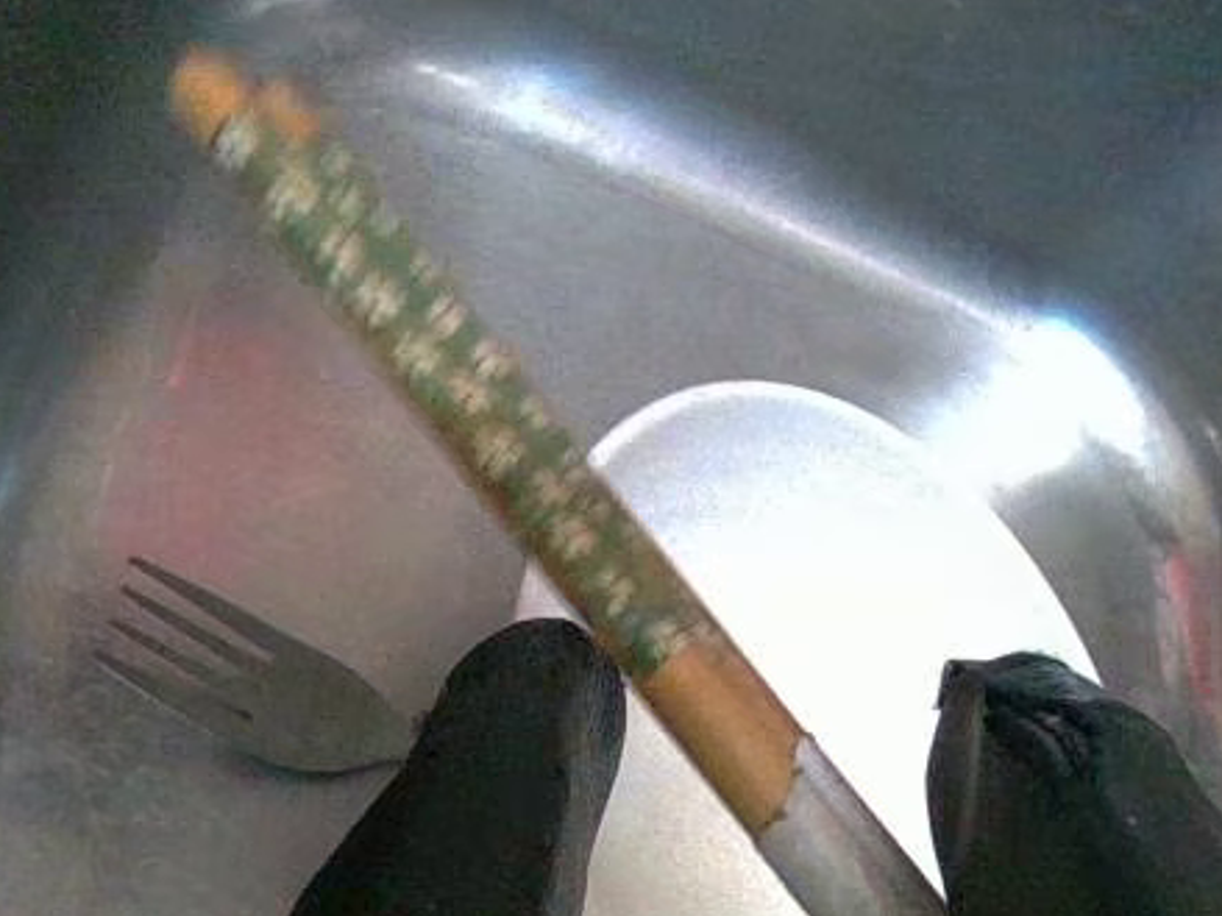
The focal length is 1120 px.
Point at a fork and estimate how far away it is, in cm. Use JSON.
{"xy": [271, 694], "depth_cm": 19.8}
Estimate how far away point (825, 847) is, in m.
0.10
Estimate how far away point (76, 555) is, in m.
0.18
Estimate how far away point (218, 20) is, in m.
0.20
